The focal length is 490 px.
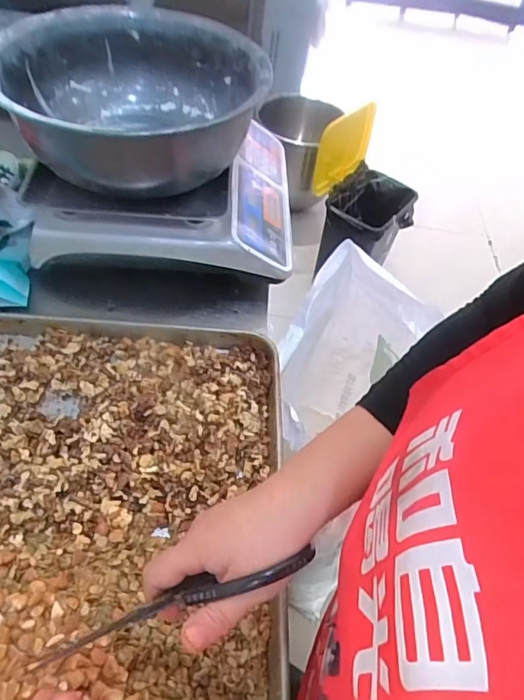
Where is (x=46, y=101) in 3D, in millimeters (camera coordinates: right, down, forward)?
(-275, -316, 639)

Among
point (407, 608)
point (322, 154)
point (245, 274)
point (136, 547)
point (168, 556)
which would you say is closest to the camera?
point (407, 608)

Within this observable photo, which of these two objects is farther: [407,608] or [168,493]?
[168,493]

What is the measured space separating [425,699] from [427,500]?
6.8 centimetres

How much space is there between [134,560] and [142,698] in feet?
0.343

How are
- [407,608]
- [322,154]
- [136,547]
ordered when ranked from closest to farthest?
1. [407,608]
2. [136,547]
3. [322,154]

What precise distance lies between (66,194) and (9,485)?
1.062 feet

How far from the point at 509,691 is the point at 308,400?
1004 millimetres

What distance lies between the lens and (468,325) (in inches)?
14.52

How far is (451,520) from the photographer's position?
7.31 inches

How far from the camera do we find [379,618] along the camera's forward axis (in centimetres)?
21.2

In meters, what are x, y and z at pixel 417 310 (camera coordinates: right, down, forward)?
(0.234, -0.059, 0.746)

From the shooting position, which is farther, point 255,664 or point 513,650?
point 255,664

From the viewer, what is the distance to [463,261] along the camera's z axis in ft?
6.246

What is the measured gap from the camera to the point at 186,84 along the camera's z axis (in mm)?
686

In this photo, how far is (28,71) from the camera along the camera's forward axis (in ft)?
1.973

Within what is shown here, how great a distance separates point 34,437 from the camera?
49.5 cm

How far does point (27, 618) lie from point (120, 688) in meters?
0.095

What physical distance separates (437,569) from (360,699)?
0.078m

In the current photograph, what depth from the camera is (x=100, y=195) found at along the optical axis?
563mm

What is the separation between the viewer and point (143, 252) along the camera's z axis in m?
0.614

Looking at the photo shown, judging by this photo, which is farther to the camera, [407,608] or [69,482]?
[69,482]

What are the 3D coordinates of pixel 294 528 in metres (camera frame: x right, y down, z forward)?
(0.021, 0.117, 0.318)
